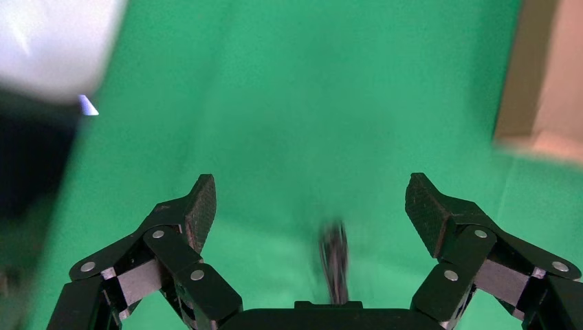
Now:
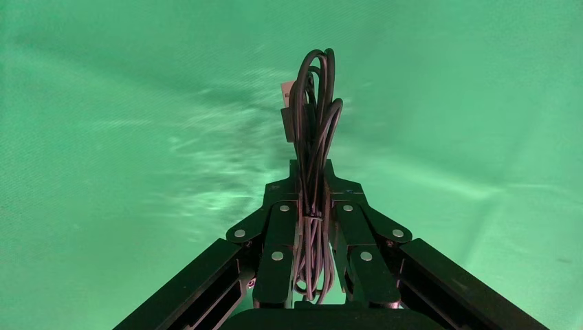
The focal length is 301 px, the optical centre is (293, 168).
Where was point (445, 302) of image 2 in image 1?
on the gripper
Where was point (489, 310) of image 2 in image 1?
on the gripper
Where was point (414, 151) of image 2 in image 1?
[394, 259]
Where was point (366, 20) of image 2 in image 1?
[358, 186]
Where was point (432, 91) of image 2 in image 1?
[401, 222]
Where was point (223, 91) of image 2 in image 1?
[277, 231]
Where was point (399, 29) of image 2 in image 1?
[377, 189]
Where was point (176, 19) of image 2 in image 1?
[252, 194]
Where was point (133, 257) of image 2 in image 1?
out of view
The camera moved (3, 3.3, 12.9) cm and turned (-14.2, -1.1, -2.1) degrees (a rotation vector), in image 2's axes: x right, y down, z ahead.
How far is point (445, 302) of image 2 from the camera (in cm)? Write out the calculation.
Same point in image 1: it moves with the camera, so can't triangulate
Depth by eye ~ 8.2 cm
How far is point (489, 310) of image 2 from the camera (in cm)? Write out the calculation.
Same point in image 1: it moves with the camera, so can't triangulate
Depth by eye ~ 7.3 cm
